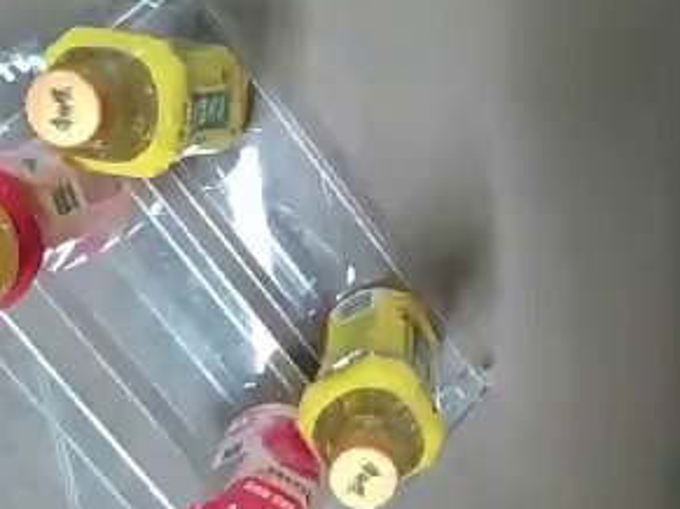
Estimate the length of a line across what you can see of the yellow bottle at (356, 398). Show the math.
Real size ≈ 6.3 cm
Edge pixels: (301, 401), (436, 394)
Size in the image = √((436 − 301)² + (401 − 394)²) = 135 px
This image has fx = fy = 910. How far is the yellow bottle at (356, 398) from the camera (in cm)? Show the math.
Depth = focal length × real size ÷ size in the image = 910 × 6.3 ÷ 135 = 42.5 cm
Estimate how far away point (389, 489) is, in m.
0.37
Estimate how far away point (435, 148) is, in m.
0.56
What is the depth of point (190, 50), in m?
0.45
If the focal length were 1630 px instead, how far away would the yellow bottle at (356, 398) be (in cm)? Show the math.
Depth = focal length × real size ÷ size in the image = 1630 × 6.3 ÷ 135 = 76.1 cm
